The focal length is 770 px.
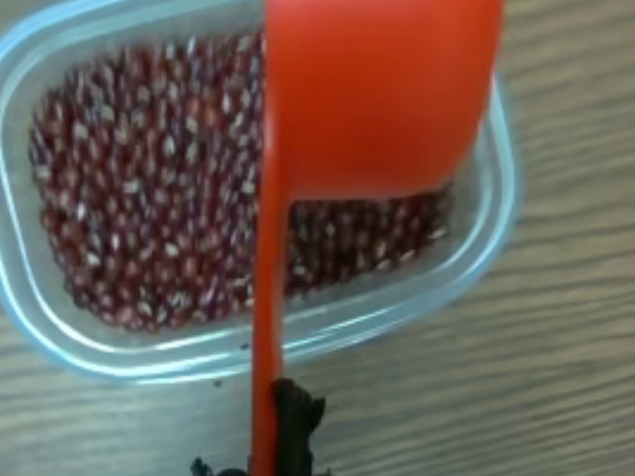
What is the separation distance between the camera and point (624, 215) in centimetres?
30.7

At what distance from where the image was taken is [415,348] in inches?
11.89

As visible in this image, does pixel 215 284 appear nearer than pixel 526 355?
Yes

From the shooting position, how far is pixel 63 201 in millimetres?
248

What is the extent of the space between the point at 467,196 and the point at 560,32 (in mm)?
103

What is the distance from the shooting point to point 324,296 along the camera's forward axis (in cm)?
24.5

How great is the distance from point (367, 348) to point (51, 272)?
124mm

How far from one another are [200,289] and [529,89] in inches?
5.99

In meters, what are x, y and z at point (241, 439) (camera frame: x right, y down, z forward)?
(-0.029, 0.077, 0.296)

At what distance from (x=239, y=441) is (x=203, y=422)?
0.051 ft

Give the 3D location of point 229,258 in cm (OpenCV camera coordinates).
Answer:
(-2.9, 0.6, 24.9)

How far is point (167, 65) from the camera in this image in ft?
0.834

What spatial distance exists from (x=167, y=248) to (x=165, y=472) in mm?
99

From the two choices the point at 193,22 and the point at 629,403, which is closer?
the point at 193,22

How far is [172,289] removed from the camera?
24.8cm

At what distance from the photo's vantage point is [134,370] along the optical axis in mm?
221

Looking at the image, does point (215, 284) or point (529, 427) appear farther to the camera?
point (529, 427)

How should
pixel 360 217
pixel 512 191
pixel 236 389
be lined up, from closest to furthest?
pixel 512 191
pixel 360 217
pixel 236 389

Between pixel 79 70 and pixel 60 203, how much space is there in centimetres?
4.3

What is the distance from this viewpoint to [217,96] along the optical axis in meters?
0.255

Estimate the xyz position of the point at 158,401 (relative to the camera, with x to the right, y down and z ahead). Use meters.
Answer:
(-0.061, 0.062, 0.295)

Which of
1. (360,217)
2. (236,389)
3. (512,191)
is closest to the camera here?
(512,191)

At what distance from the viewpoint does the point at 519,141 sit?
0.304 meters
